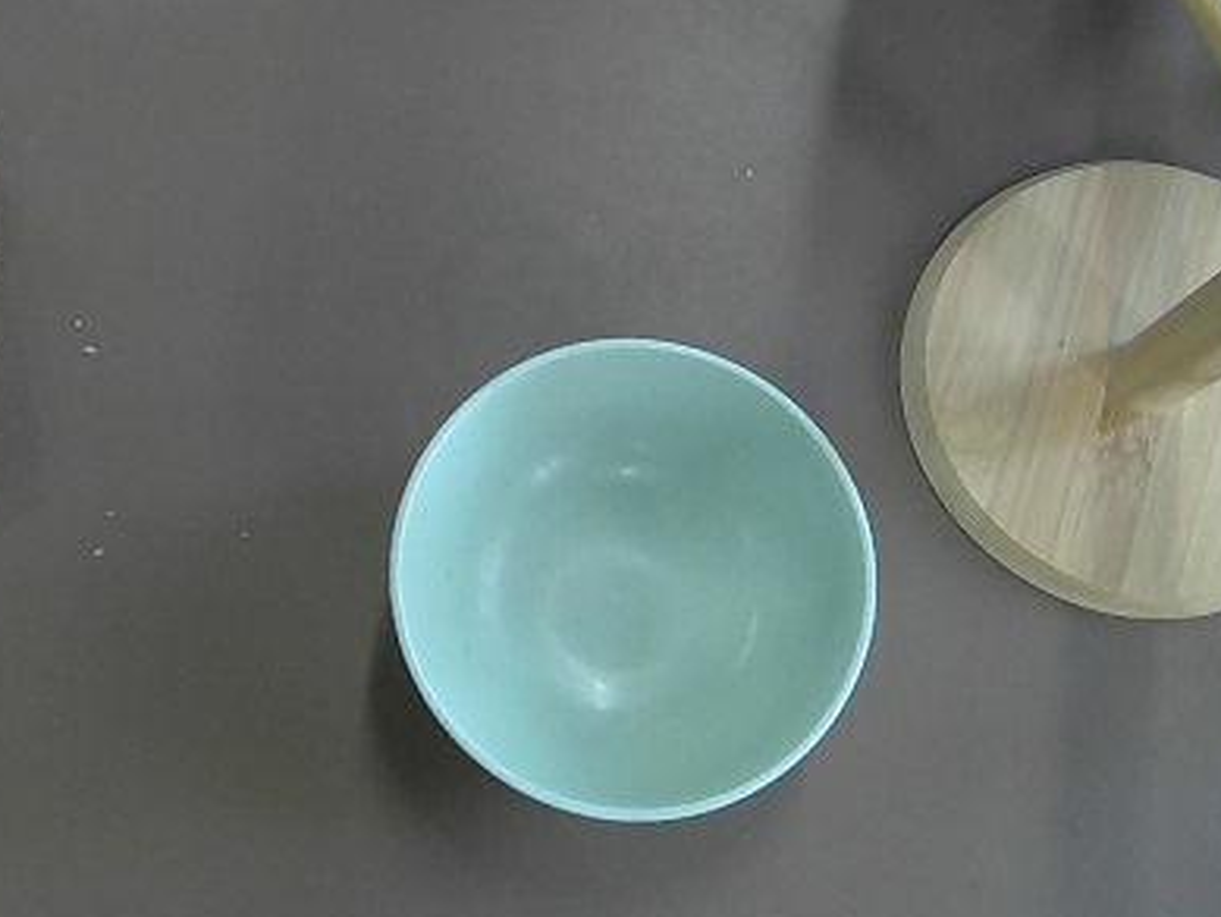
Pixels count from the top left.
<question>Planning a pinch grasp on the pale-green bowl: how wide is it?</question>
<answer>13.4 centimetres</answer>
